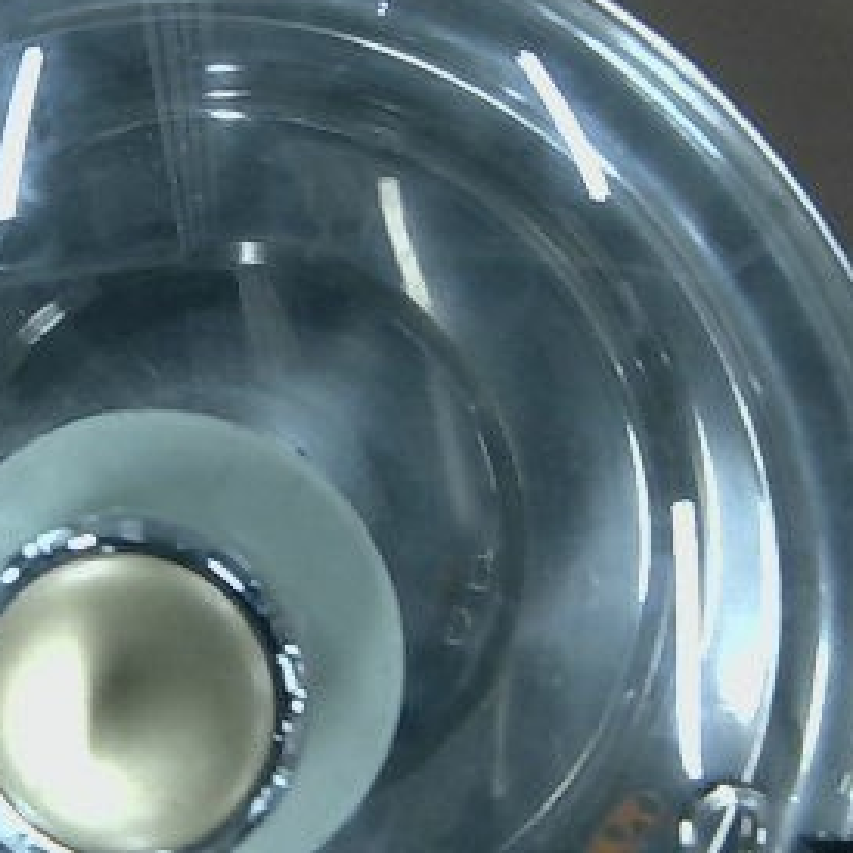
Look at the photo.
the knob physical width = 38 mm.
range to the knob = 175 mm.
